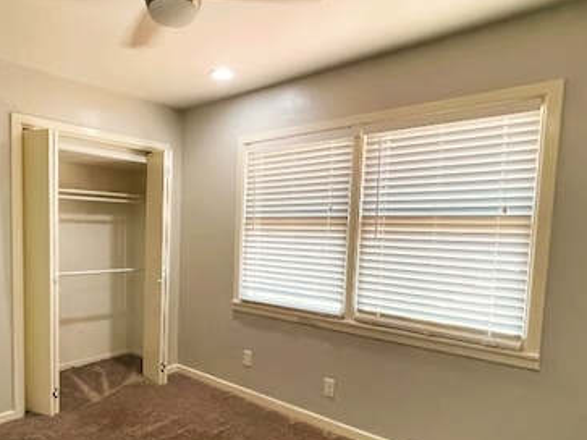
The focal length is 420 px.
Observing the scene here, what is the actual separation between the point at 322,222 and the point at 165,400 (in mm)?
1840

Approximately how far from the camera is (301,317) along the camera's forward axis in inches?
119

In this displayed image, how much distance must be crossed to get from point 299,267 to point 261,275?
14.4 inches

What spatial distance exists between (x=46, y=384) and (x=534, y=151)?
324cm

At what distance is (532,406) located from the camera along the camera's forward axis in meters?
2.25

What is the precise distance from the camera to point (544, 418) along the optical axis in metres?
2.22

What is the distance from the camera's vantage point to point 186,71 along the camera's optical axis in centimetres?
291

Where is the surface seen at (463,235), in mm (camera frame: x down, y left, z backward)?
(106, -890, -2493)

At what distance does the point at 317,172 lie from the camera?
3.06 m

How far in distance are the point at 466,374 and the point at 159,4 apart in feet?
7.66

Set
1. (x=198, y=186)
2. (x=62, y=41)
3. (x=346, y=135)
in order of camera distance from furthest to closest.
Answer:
1. (x=198, y=186)
2. (x=346, y=135)
3. (x=62, y=41)

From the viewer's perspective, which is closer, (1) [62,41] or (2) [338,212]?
(1) [62,41]

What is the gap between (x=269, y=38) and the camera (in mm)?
2480

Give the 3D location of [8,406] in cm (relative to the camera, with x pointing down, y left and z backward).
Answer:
(129, 197, -245)

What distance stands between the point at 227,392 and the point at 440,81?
2.67m

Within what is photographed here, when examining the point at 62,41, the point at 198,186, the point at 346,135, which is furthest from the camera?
the point at 198,186

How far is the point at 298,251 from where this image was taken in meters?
3.11

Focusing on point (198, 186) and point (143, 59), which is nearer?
point (143, 59)

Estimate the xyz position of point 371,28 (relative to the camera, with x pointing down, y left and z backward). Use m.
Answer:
(-0.99, -0.37, -2.46)

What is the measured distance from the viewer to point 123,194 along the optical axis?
373 centimetres

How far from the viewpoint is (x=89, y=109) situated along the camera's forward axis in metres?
3.07

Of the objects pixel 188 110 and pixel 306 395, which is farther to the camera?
pixel 188 110

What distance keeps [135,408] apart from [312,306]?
5.05ft
